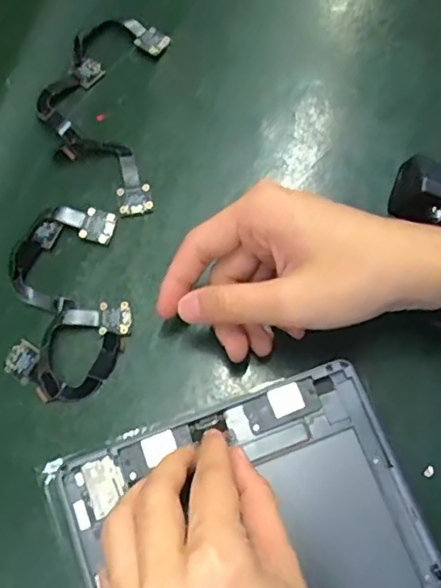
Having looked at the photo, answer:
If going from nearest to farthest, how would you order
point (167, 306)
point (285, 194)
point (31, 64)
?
point (285, 194) < point (167, 306) < point (31, 64)

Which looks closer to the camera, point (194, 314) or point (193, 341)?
point (194, 314)

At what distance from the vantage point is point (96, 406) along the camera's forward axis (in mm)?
334

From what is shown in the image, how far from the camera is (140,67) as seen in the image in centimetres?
41.8

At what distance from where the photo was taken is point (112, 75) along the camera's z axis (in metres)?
0.412

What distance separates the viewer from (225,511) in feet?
0.724

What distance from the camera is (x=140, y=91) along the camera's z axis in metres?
0.414

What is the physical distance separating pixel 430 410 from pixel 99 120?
0.933 feet

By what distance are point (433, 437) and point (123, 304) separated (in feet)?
0.657

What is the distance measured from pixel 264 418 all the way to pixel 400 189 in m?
0.156

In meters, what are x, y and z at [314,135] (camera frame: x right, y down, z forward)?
(0.062, -0.104, 0.387)

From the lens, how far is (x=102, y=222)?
0.370m

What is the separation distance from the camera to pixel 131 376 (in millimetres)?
338

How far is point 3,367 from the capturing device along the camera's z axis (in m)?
0.340

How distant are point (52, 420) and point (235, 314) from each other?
0.421ft

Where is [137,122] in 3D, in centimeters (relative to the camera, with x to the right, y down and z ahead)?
(-5.6, -11.5, 40.3)

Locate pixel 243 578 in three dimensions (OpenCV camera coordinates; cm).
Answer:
(0.8, 10.2, 19.7)

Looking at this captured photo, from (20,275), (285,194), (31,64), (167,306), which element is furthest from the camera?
(31,64)

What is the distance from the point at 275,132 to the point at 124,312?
15.9 centimetres

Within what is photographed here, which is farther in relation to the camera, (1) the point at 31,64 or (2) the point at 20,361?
(1) the point at 31,64

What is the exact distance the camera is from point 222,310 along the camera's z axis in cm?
29.8

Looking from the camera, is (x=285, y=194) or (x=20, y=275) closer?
(x=285, y=194)
